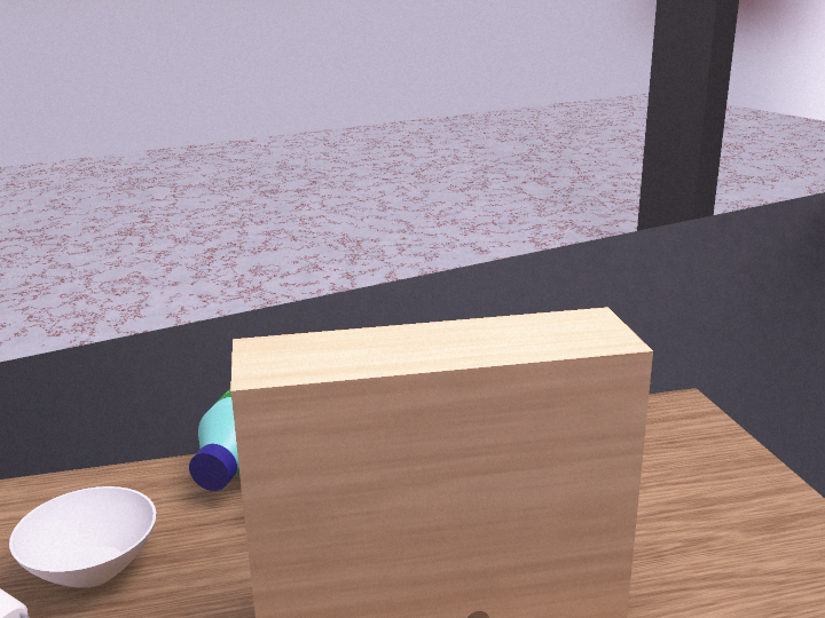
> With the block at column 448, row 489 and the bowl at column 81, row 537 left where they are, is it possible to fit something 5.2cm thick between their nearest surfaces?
yes
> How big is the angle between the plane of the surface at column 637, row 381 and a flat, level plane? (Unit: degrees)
90
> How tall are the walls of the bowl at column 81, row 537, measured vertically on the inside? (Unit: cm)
3.0
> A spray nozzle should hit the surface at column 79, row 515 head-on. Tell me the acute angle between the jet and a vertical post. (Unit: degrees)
53
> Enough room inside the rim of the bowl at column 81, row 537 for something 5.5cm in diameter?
yes
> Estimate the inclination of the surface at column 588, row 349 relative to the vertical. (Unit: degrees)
90
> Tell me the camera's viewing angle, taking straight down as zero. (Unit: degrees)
68
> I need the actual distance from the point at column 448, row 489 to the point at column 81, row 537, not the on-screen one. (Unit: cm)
27.1
